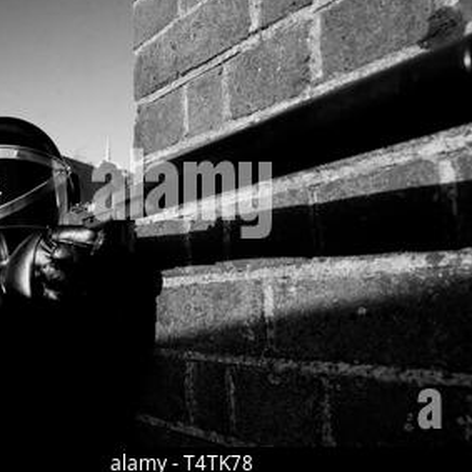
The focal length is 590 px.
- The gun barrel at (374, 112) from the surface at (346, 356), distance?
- Approximately 10.4 inches.
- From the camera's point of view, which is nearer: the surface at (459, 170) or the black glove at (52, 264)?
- The surface at (459, 170) sits closer.
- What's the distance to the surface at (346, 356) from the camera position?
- Maybe 22.5 inches.
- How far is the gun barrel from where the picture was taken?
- About 16.3 inches.
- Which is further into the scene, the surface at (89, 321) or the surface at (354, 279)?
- The surface at (89, 321) lies farther out.
